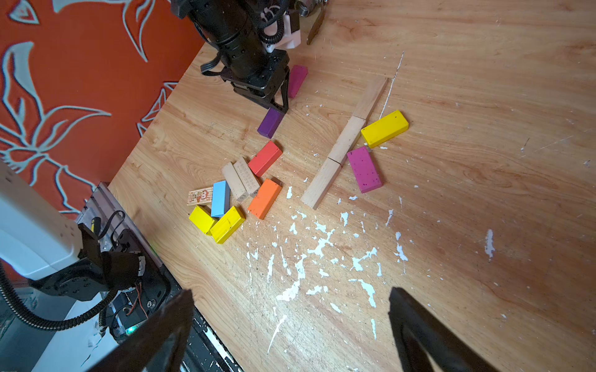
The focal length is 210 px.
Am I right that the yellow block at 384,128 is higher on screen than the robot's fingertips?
Yes.
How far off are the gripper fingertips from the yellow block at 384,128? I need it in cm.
Approximately 28.3cm.
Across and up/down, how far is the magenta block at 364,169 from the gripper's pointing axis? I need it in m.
It's 0.102m right and 0.031m down.
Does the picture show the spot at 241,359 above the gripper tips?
No.
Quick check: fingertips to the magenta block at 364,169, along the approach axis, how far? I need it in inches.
Something like 8.4in.
